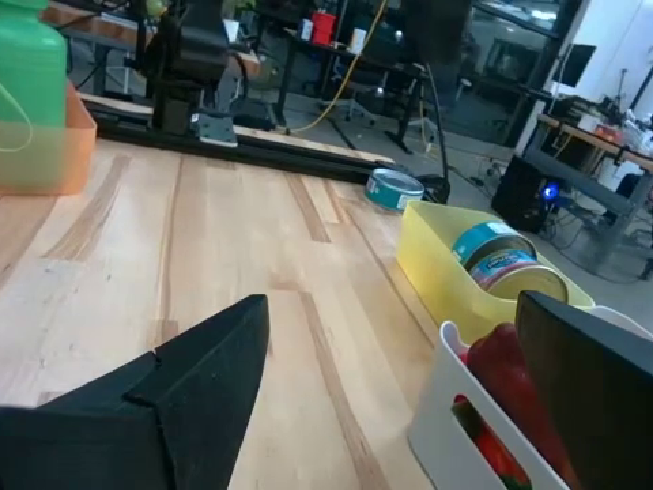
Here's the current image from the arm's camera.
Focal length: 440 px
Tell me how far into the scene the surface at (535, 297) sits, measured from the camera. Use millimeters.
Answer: 97
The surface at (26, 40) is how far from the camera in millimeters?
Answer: 367
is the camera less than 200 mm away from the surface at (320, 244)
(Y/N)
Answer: N
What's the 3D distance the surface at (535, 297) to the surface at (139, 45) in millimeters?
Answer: 1541
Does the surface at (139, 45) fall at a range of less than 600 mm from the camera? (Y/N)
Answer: N
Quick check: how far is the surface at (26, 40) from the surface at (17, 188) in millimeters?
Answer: 125
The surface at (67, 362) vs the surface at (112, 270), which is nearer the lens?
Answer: surface at (67, 362)
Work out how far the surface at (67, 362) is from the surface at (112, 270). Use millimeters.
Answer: 100
